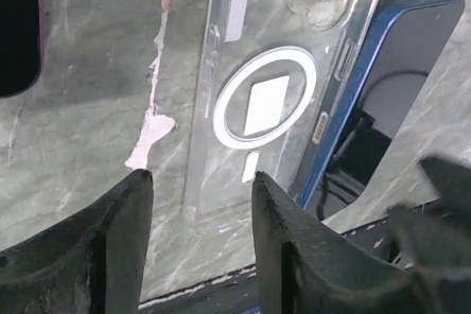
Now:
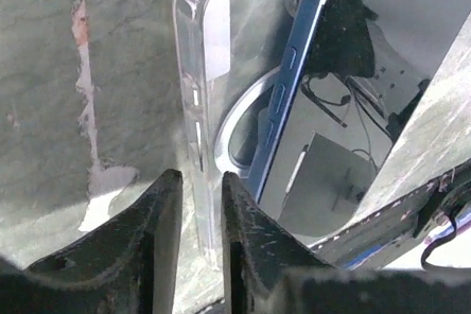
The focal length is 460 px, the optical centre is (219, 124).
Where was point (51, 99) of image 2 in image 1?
[136, 47]
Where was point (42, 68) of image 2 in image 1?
[137, 23]
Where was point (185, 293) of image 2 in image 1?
[185, 260]
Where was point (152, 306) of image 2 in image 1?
on the gripper
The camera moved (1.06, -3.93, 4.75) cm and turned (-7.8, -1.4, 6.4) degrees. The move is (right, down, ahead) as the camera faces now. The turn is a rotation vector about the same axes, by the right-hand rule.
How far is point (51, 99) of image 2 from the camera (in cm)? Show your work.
Match in image 1: (136, 47)
Lens distortion: small
Corrected for the turn = (136, 47) rotated by (7.8, 1.4, -6.4) degrees = (133, -9)
Shift in y = -9 - 99 = -108 px
Pixels from centre = -9 - 124 = -133 px
Depth = (focal length × move down - pixels from centre × move ahead) / shift = (460 × (-3.93) - (-133) × 4.75) / (-108) = (-1807.8 - (-631.75)) / (-108) = -1176.05 / (-108) = 10.9 cm
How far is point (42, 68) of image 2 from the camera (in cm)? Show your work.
Match in image 1: (137, 23)
Lens distortion: small
Corrected for the turn = (137, 23) rotated by (7.8, 1.4, -6.4) degrees = (131, -35)
Shift in y = -35 - 68 = -103 px
Pixels from centre = -35 - 124 = -159 px
Depth = (focal length × move down - pixels from centre × move ahead) / shift = (460 × (-3.93) - (-159) × 4.75) / (-103) = (-1807.8 - (-755.25)) / (-103) = -1052.55 / (-103) = 10.2 cm
